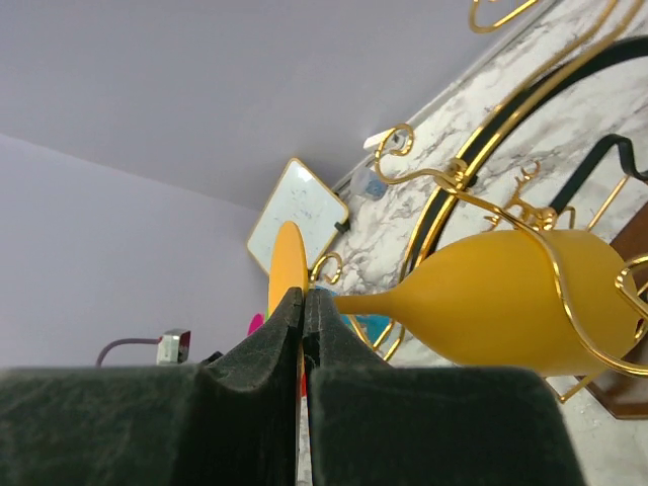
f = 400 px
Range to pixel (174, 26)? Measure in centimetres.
65.8 cm
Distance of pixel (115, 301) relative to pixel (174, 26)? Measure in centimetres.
57.7 cm
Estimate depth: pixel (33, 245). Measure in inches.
33.0 in
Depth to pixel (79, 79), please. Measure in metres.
0.759 m
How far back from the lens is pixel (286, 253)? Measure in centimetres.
17.8 cm
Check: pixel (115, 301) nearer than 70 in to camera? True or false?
true
